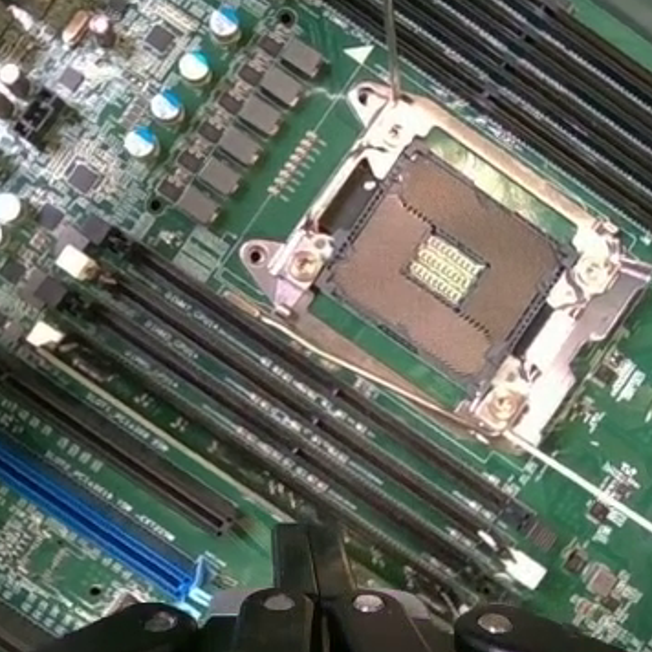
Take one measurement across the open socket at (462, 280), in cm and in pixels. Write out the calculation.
True size ≈ 8.7 cm
Edge pixels: (326, 186), (574, 358)
Size in pixels = √((574 - 326)² + (358 - 186)²) = 302 px
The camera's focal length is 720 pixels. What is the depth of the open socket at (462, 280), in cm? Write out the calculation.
Depth = focal length · true size / size in pixels = 720 · 8.7 / 302 = 20.7 cm
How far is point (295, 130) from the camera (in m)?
0.213
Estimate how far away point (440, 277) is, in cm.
21.5
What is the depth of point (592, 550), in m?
0.215
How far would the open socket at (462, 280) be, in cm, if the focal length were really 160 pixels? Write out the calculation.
Depth = focal length · true size / size in pixels = 160 · 8.7 / 302 = 4.6 cm
